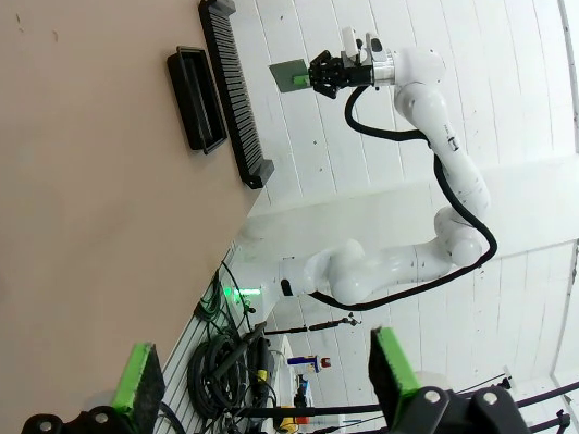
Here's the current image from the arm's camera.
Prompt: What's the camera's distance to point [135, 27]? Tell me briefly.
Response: Roughly 0.50 m.

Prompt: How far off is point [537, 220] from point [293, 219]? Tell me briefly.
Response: I'd say 1.49 m.

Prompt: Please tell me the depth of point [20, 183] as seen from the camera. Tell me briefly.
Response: Close to 0.28 m.

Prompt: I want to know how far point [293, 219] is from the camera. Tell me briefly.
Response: That's 2.23 m.

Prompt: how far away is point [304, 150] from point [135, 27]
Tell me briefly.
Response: Looks like 1.67 m.

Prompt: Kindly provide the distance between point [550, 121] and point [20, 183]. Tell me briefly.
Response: It comes to 2.50 m.

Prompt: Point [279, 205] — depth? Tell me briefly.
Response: Somewhere near 2.28 m.

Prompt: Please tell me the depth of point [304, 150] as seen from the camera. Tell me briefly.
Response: Approximately 2.14 m.

